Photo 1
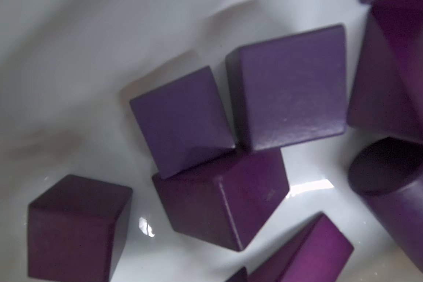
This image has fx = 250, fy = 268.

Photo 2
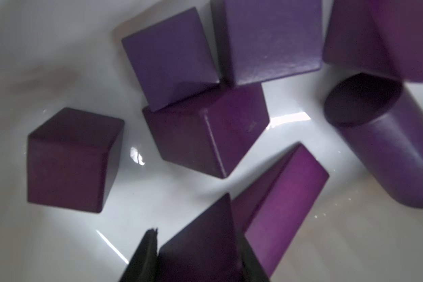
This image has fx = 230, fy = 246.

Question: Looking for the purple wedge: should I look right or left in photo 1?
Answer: Right.

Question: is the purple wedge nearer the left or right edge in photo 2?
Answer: Right.

